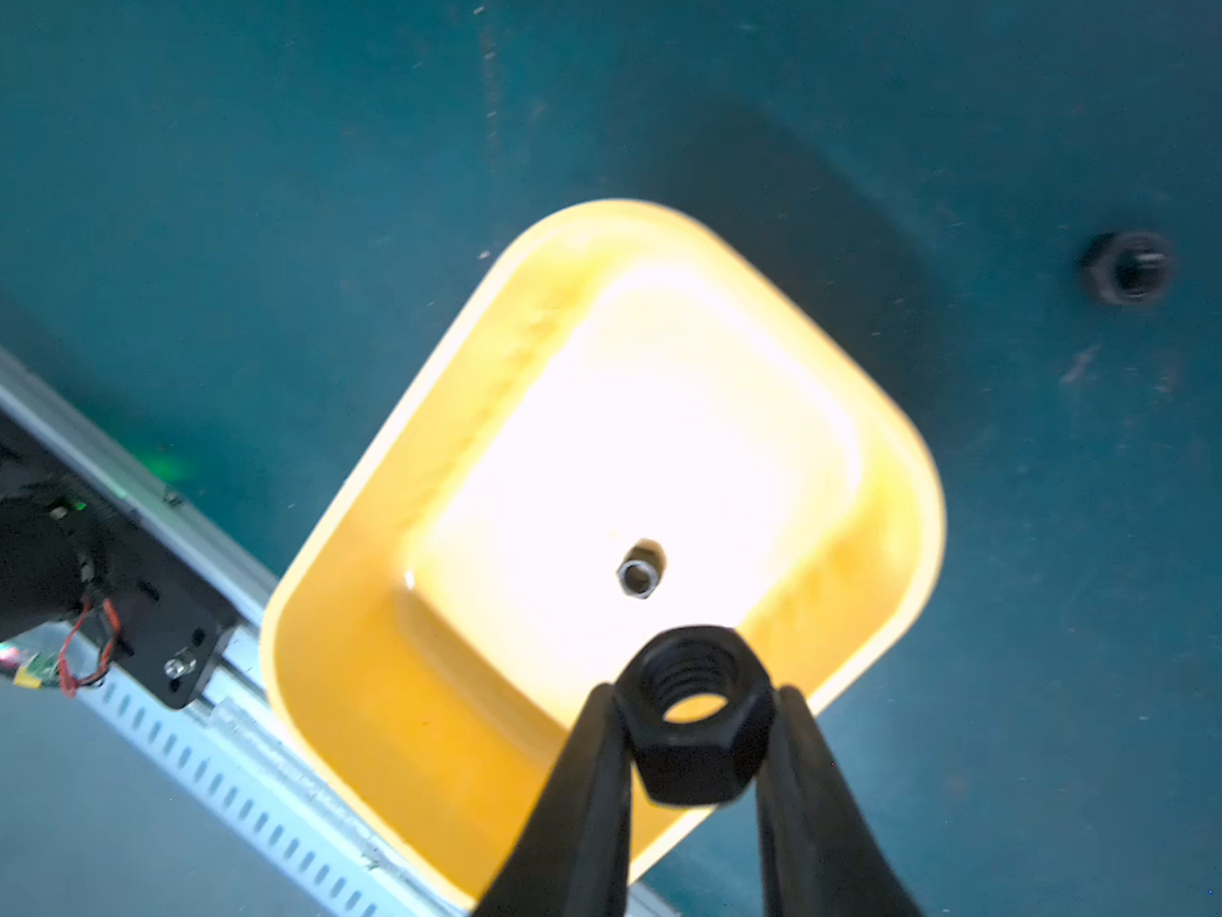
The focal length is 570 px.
- From this photo, how wide is the black nut at x=701, y=759? (in centimetres)
- Approximately 2.2 centimetres
- Range to the black nut at x=701, y=759? (in centimetres)
- Approximately 7.9 centimetres
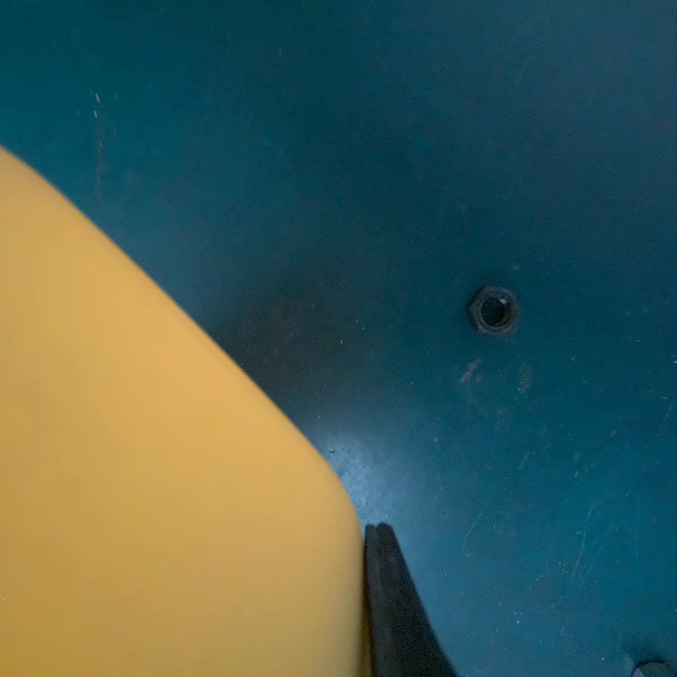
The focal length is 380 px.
- From this photo, how wide is the paired black nut? (in centimetres)
- Approximately 2.7 centimetres
- Range to the paired black nut? (in centimetres)
- Approximately 21.6 centimetres
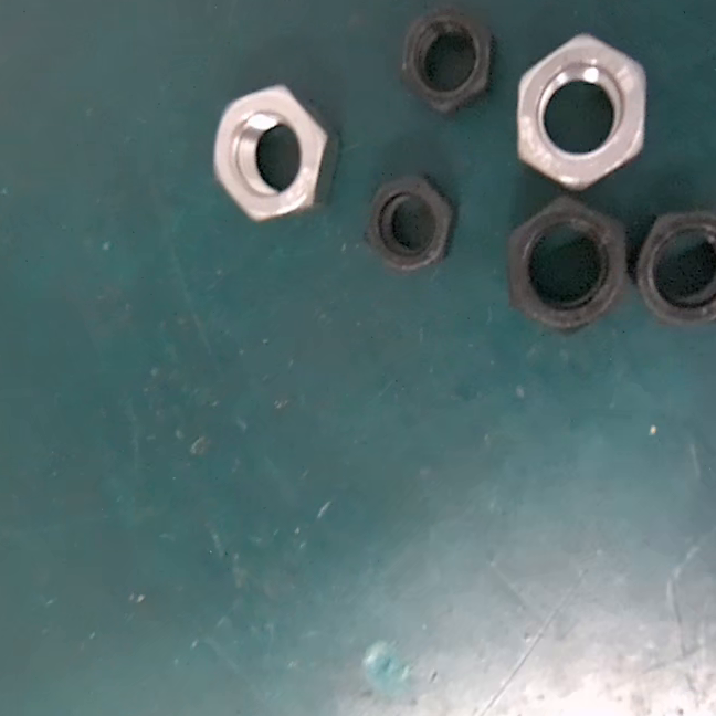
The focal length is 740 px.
- From this photo, how wide is the silver nut at x=588, y=60? (in centimetres)
- Approximately 2.4 centimetres
- Range to the paired black nut at x=692, y=262? (in centimetres)
- Approximately 15.4 centimetres
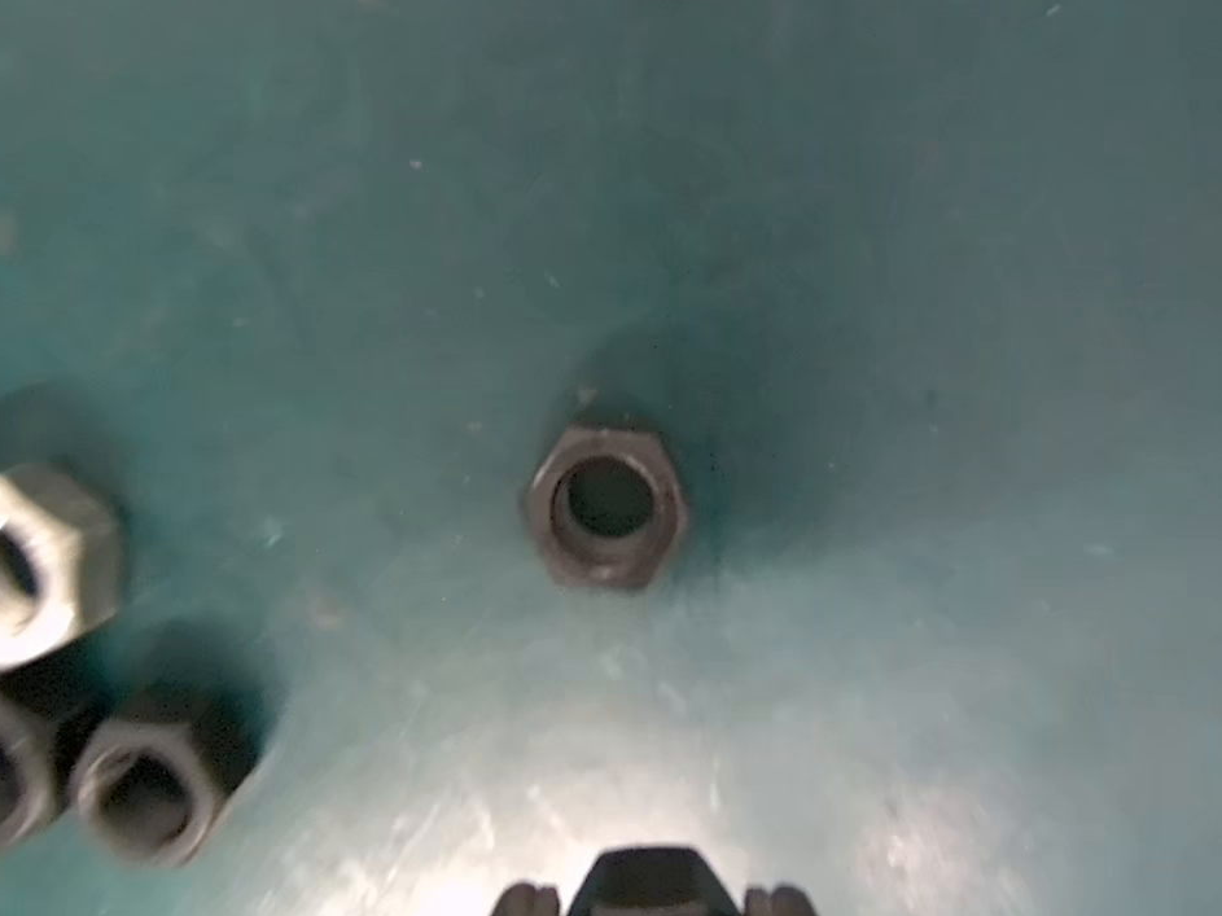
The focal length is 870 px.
- Range to the paired black nut at x=611, y=513? (in centimetres)
- Approximately 12.4 centimetres
